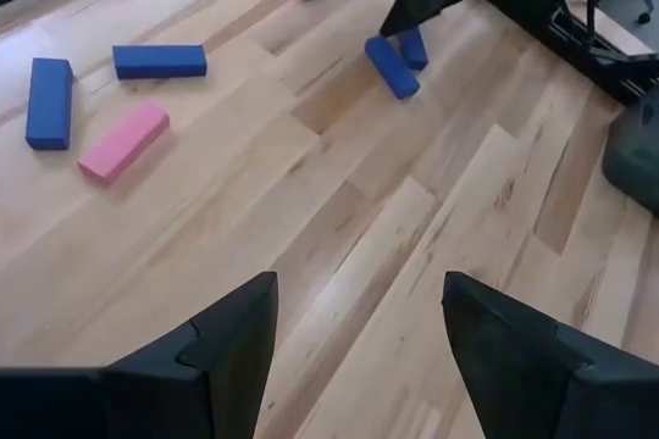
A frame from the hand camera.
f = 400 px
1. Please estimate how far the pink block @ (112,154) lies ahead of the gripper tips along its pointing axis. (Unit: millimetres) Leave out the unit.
199
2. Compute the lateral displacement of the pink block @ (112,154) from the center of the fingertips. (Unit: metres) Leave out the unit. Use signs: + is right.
-0.174
